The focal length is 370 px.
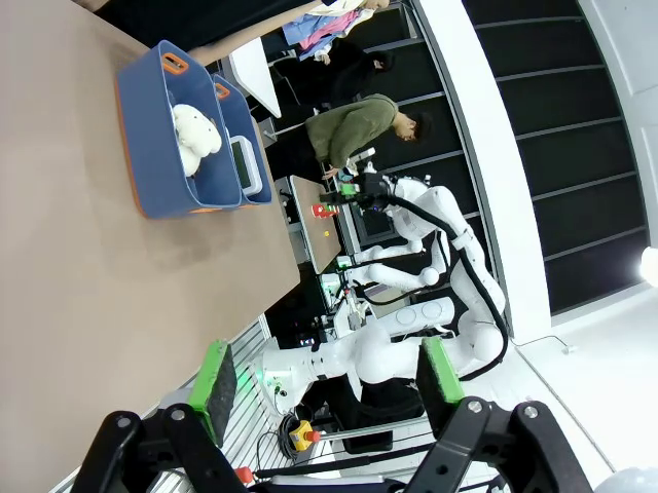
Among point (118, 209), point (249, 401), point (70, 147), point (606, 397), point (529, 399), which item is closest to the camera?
point (70, 147)

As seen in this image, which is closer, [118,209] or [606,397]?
[118,209]

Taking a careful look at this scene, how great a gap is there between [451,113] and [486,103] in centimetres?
48.9

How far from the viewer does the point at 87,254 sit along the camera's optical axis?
0.376 m

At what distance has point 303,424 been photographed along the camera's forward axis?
112.5 cm

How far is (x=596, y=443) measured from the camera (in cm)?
203.7

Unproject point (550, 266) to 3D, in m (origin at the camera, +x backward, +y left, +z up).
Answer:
(-4.158, -2.815, -0.183)

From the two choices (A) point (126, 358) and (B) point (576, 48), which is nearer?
(A) point (126, 358)

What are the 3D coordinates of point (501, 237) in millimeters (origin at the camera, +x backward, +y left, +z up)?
(-4162, -2075, 172)

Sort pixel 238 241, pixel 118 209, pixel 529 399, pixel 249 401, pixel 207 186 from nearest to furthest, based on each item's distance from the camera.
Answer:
pixel 118 209 → pixel 207 186 → pixel 238 241 → pixel 249 401 → pixel 529 399

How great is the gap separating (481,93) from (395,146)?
1264 mm

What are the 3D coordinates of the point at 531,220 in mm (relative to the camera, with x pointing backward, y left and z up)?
(-4053, -2449, 385)

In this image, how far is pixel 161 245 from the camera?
53.7cm

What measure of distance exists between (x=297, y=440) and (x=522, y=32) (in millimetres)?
4940

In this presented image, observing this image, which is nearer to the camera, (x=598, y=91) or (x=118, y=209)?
(x=118, y=209)

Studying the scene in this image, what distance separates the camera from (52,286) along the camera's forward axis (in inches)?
12.33

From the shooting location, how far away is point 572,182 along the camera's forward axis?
391.5 cm

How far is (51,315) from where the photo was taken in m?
0.302

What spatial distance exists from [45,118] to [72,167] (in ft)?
0.239

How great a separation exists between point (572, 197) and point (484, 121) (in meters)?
1.485

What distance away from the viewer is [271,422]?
40.58 inches

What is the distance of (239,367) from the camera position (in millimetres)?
971

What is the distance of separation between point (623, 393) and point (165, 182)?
3661mm
